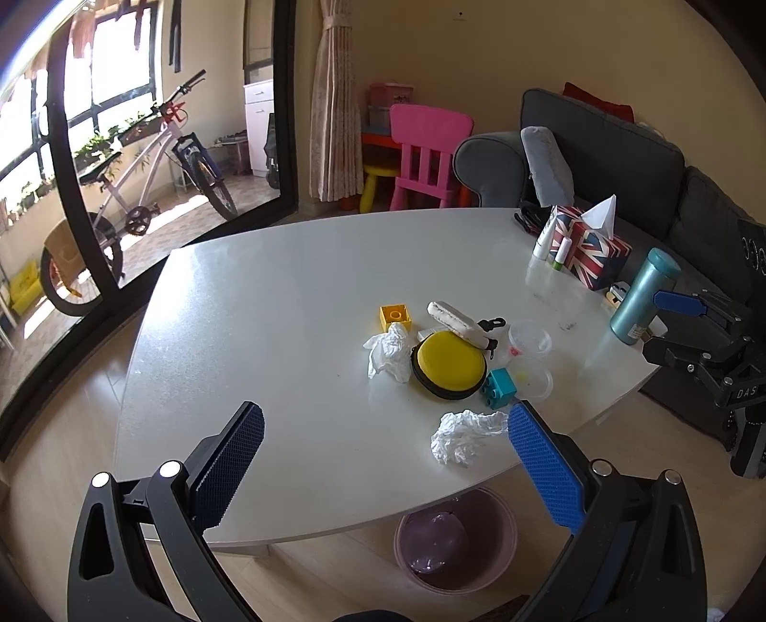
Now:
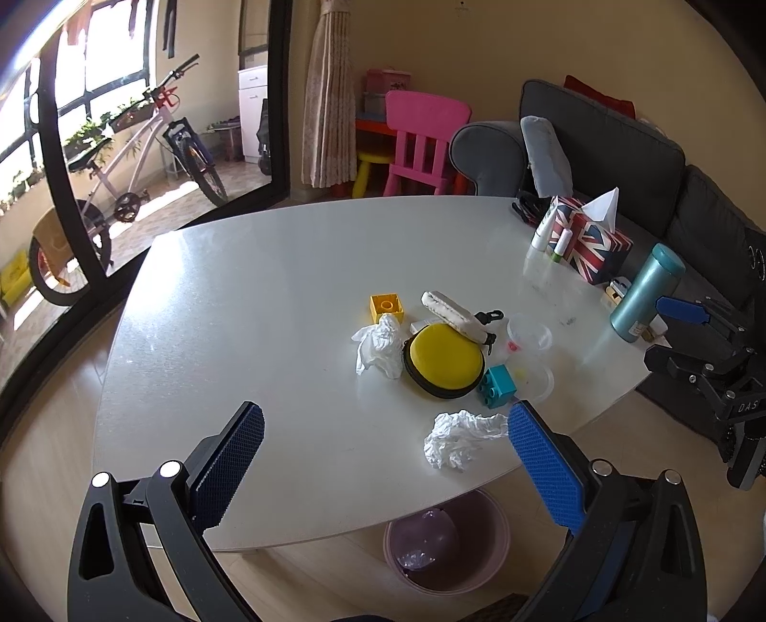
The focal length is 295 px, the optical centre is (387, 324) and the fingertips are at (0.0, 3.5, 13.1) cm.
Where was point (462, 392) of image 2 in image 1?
[466, 393]
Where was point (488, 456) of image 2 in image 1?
[491, 453]
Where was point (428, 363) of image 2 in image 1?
[434, 367]
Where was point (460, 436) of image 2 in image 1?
[464, 432]
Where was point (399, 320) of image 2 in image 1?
[407, 329]
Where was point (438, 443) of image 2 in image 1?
[444, 439]
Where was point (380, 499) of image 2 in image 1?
[385, 495]
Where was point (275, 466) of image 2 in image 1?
[281, 466]
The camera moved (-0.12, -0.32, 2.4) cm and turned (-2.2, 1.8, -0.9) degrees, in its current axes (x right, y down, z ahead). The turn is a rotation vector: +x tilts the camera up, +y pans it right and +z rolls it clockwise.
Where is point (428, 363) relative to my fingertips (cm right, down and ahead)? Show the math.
Match in image 1: (434, 367)
Lens distortion: small
Corrected for the turn = (434, 367) rotated by (2.2, -1.8, 0.9) degrees = (424, 356)
Shift in y = 356 - 363 = -7 px, too small to triangulate
Depth ~ 26.6 cm
Right of the camera = (x - centre x) * depth / focal length = (428 - 387) * 26.6 / 295 = 3.7 cm
Down from the camera = (y - centre y) * depth / focal length = (363 - 324) * 26.6 / 295 = 3.5 cm
Offset = (right, down, depth) - fingertips = (3.7, 3.5, 26.6) - (0.0, 3.5, 13.1) = (3.7, 0.0, 13.5) cm
Between the fingers? no
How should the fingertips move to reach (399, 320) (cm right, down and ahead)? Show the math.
Match in image 1: (407, 329)
Lens distortion: small
Corrected for the turn = (407, 329) rotated by (2.2, -1.8, 0.9) degrees = (398, 318)
Shift in y = 318 - 320 = -2 px, too small to triangulate
Depth ~ 32.9 cm
Right of the camera = (x - centre x) * depth / focal length = (399 - 387) * 32.9 / 295 = 1.3 cm
Down from the camera = (y - centre y) * depth / focal length = (320 - 324) * 32.9 / 295 = -0.4 cm
Offset = (right, down, depth) - fingertips = (1.3, -0.4, 32.9) - (0.0, 3.5, 13.1) = (1.3, -3.9, 19.8) cm
Between the fingers? no
